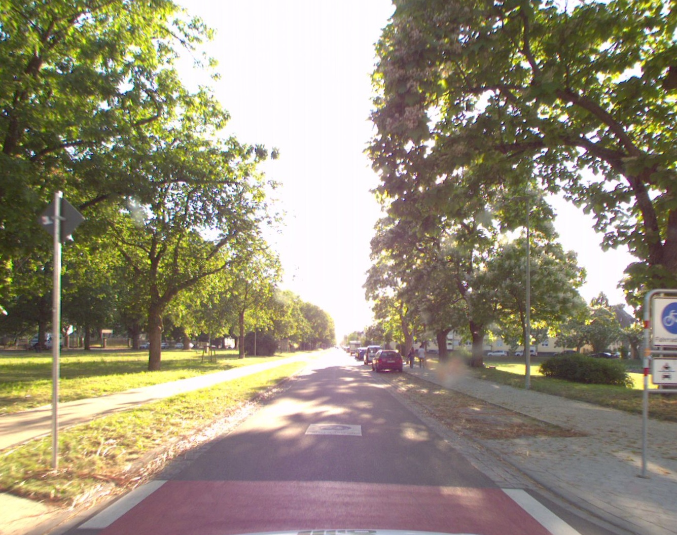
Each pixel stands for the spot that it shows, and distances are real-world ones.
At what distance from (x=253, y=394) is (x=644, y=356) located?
1091 centimetres

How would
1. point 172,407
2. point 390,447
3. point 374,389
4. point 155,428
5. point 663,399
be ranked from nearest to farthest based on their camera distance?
point 390,447 < point 155,428 < point 172,407 < point 663,399 < point 374,389

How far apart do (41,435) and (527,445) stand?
7305 mm

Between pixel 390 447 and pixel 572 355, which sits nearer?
pixel 390 447

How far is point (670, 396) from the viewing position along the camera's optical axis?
12240mm

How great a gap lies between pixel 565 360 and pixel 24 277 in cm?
2082

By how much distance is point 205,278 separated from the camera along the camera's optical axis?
75.6ft

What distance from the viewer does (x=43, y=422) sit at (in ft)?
26.1

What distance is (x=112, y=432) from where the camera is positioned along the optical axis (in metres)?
7.30

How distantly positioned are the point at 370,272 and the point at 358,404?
46.3 m

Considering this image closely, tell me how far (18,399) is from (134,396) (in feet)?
8.53

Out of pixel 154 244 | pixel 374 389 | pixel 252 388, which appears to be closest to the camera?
pixel 252 388

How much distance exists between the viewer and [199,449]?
6805 mm

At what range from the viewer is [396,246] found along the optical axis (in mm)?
30914

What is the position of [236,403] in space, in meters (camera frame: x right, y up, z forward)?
(-2.59, -3.41, 12.00)

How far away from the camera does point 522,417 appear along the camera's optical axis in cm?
1066

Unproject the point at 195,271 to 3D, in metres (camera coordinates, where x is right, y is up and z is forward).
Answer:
(-6.31, -0.23, 21.73)

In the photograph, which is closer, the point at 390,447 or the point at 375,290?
the point at 390,447

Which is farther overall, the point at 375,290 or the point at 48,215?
the point at 375,290

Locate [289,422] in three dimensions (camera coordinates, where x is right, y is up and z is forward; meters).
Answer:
(-0.99, -3.08, 9.51)

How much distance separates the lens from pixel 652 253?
13.1 meters

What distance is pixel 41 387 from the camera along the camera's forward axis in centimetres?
1306

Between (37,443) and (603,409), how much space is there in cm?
1202
